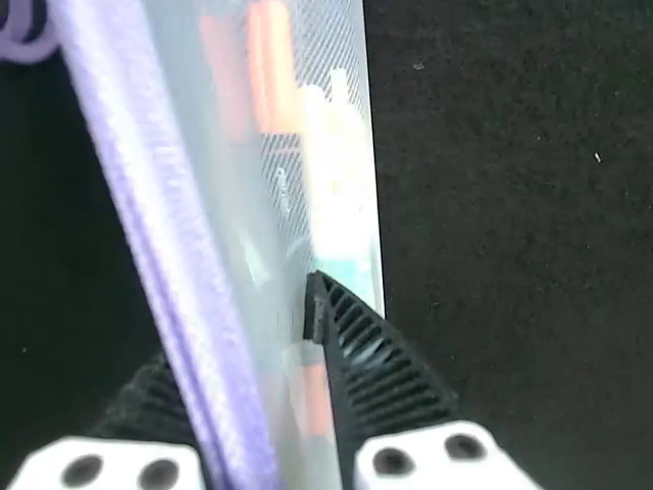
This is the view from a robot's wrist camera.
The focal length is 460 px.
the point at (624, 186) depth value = 190 millimeters.
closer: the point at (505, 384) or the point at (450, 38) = The point at (450, 38).
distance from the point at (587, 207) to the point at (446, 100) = 75 millimeters.
